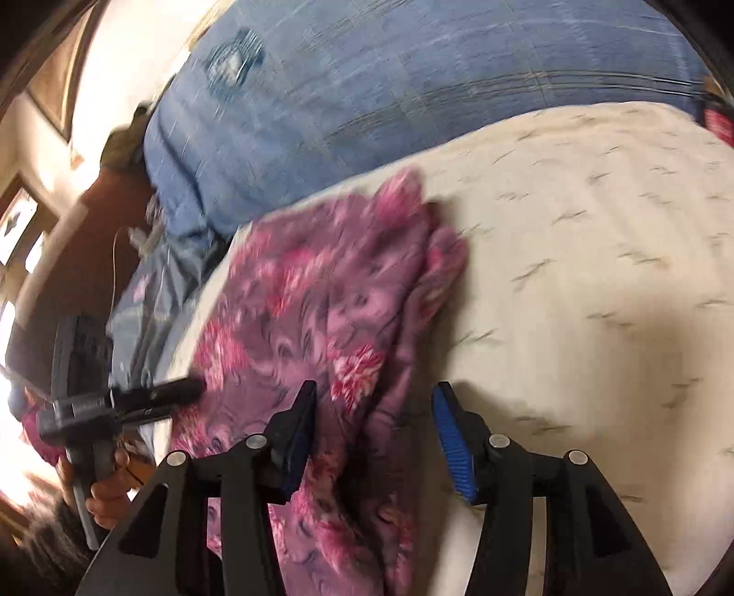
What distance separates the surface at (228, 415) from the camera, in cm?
The depth is 14.2 centimetres.
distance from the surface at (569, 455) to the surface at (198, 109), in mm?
About 651 millimetres apart.
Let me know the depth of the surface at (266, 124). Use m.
0.345 metres, roughly.
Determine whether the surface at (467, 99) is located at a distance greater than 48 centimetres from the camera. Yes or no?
No
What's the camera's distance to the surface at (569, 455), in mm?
I'd estimate 59 millimetres.
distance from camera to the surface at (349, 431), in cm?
Looks like 10.0 centimetres.
